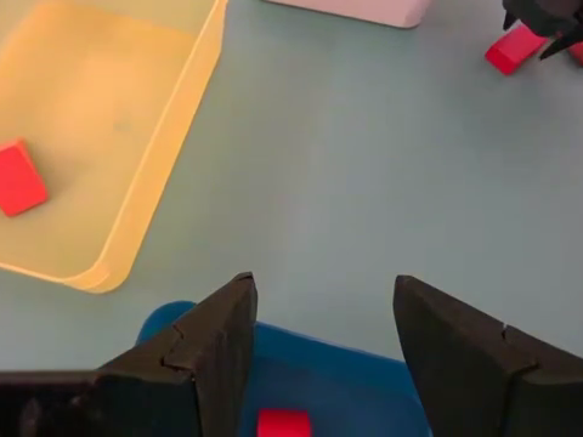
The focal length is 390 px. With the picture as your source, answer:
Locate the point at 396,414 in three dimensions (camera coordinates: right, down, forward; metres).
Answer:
(0.066, 0.123, 0.244)

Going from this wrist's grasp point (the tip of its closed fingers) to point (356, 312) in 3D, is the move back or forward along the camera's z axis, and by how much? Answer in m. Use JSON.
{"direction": "forward", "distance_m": 0.158}

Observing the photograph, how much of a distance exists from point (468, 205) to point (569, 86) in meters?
0.184

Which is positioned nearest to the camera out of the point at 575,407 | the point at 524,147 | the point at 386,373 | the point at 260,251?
the point at 575,407

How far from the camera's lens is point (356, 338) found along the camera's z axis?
0.856 feet

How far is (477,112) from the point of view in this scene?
0.350 meters

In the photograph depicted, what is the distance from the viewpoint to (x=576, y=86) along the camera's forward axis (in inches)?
14.83

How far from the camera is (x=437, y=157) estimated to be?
12.83 inches

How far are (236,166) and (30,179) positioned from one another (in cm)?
13.9

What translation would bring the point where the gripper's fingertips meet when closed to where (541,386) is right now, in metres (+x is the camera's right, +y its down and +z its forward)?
(0.024, 0.003, -0.056)

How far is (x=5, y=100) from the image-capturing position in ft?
0.976

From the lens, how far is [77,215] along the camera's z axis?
270 millimetres

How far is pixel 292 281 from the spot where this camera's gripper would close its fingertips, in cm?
16.4

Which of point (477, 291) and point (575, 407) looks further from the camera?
point (477, 291)

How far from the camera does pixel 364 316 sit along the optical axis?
267 millimetres

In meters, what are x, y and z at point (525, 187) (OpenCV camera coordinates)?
(0.194, -0.026, 0.324)

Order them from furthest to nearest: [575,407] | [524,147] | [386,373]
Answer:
[524,147]
[386,373]
[575,407]

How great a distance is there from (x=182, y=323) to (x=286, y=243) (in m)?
0.207

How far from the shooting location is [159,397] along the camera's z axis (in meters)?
0.046

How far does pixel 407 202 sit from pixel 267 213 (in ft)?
0.358

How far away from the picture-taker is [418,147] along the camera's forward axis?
1.073ft

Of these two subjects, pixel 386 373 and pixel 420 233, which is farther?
pixel 420 233

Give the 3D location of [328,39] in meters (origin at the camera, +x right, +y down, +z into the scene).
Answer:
(0.034, -0.165, 0.363)

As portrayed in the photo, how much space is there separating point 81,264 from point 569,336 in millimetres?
342

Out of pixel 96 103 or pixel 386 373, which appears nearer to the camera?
pixel 386 373

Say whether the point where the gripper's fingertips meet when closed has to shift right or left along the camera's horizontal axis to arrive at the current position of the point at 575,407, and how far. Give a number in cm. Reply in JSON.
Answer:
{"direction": "right", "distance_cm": 2.4}

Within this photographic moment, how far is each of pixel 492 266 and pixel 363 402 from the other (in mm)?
140
